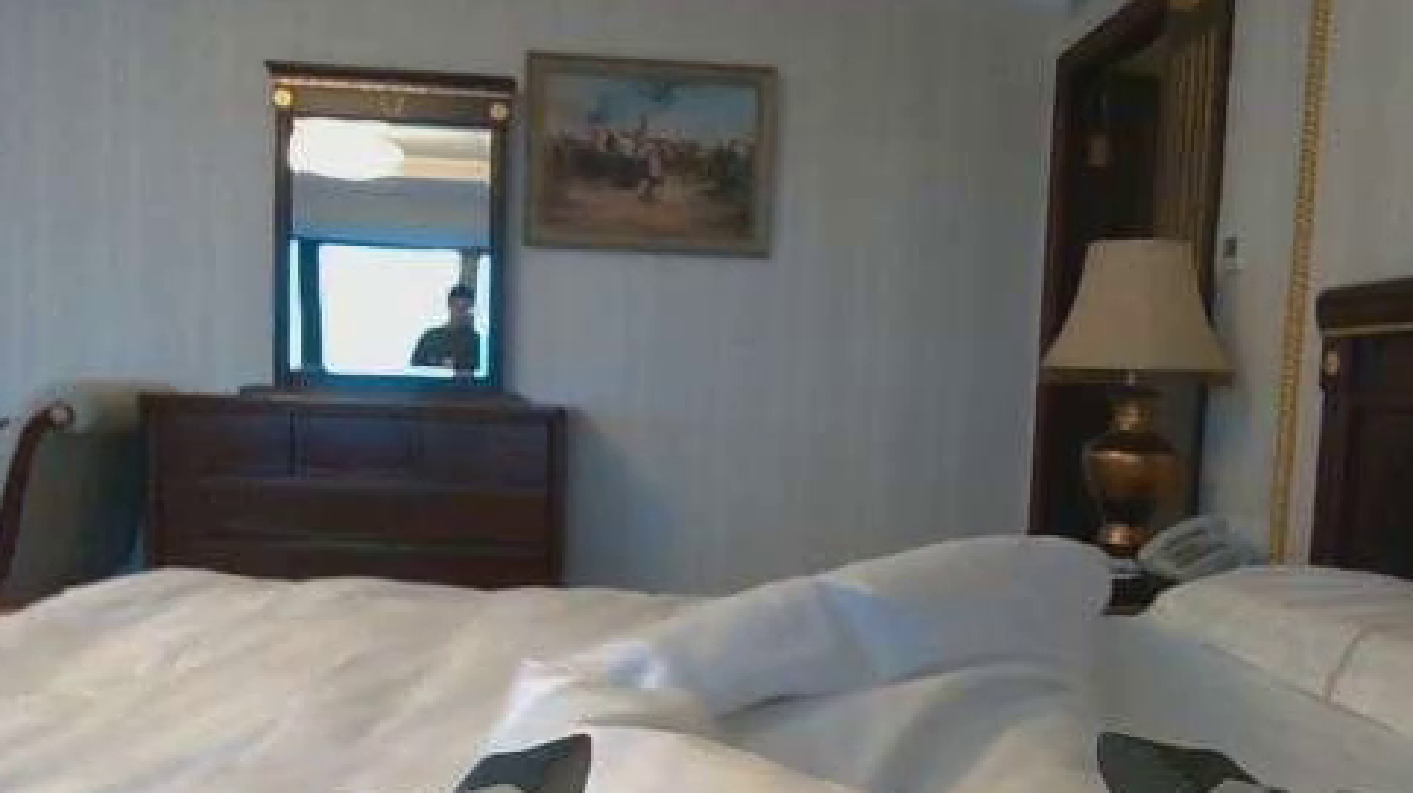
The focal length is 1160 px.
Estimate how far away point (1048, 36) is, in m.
3.840
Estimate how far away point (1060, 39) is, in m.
3.809
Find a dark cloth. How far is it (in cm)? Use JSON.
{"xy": [449, 346], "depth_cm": 366.7}
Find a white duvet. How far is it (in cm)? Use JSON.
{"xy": [118, 765], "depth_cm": 94.4}
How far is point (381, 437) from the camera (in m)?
3.222
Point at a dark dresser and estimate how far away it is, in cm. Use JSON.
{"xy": [267, 481], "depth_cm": 319.7}
